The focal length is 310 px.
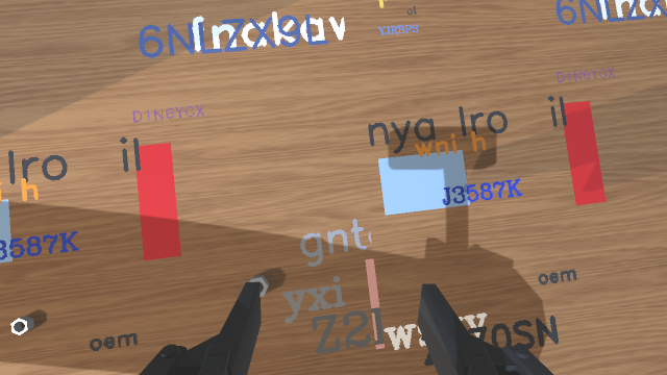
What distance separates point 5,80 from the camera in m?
0.216

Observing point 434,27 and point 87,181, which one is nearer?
point 87,181

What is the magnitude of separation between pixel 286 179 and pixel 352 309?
4.12 inches

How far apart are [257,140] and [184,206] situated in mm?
69

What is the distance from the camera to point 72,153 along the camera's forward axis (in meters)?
0.216

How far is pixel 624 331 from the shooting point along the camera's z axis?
23.7 centimetres

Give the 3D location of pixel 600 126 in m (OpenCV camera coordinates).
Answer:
(0.210, -0.048, 0.246)

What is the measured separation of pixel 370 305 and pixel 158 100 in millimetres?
210

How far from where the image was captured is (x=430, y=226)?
0.232m

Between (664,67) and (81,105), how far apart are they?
1.466 feet

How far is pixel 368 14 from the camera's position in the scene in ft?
0.781

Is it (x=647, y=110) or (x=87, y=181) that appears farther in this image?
(x=647, y=110)

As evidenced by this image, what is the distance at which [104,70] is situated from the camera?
22.1 cm

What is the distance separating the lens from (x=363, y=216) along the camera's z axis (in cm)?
22.8

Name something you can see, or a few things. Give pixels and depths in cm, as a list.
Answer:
- nut (263,281): 21.4 cm

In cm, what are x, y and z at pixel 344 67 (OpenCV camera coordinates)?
(0.8, -9.0, 23.4)

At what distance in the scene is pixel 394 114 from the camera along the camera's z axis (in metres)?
0.235
